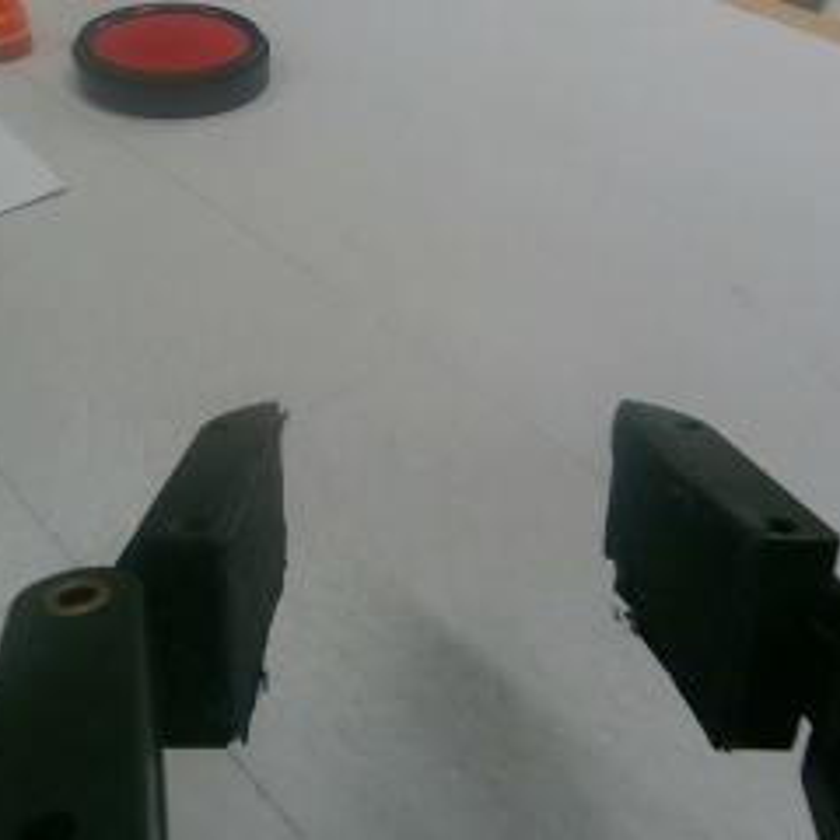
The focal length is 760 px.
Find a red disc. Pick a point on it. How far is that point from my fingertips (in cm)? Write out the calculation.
Where the fingertips would meet: pixel (440, 477), depth ≈ 11.2 cm
Red disc: pixel (162, 43), depth ≈ 27.0 cm
Forward = object depth − fingertip depth = 27.0 − 11.2 = 15.8 cm
Right of the fingertips ≈ -8.6 cm
Down from the fingertips ≈ -14.3 cm
Distance = √(forward² + right² + down²) = √(15.8² + (-8.6)² + (-14.3)²) = 23.0 cm
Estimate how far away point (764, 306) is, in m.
0.21
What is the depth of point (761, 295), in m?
0.21
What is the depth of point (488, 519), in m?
0.15
